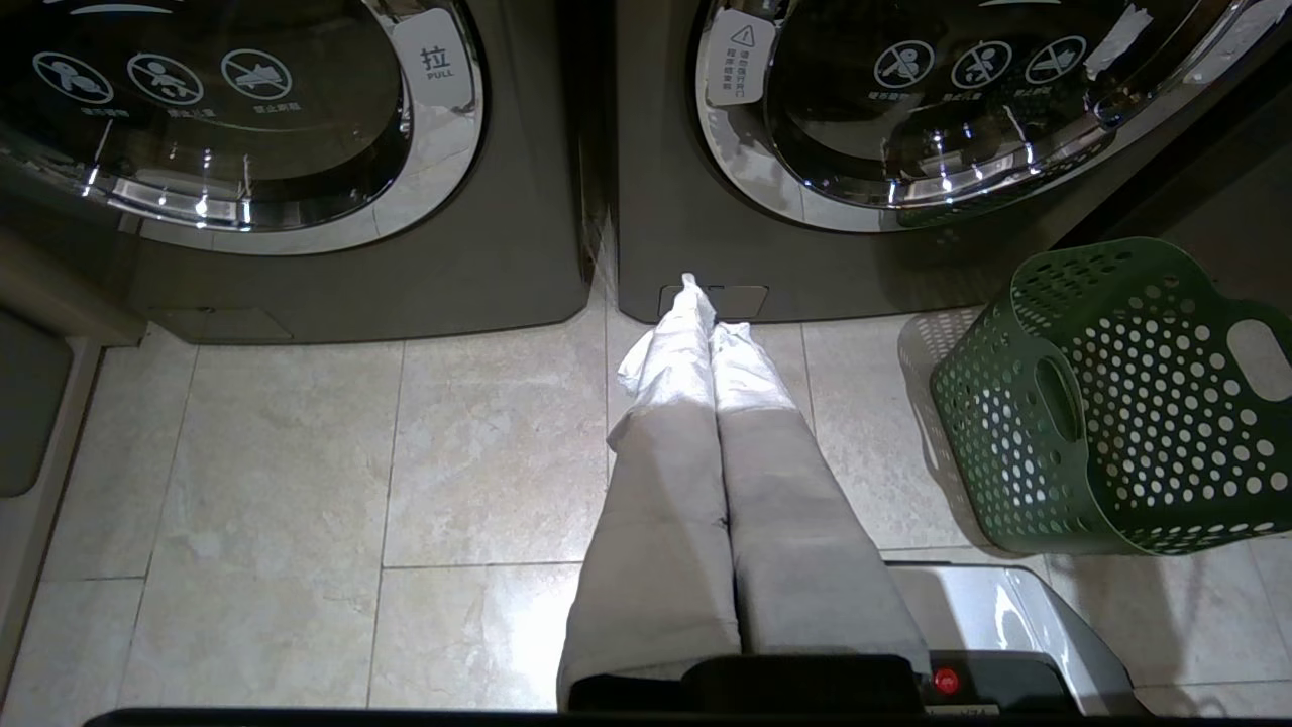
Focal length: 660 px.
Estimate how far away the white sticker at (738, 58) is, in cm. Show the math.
True size ≈ 5.4 cm
Opposite edges: (708, 56), (767, 60)
Size in the image = √((767 - 708)² + (60 - 56)²) = 59 px
Depth = focal length · true size / size in the image = 660 · 5.4 / 59 = 60.4 cm
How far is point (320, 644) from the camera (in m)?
0.950
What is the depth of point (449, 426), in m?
1.070
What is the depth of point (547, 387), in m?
1.099
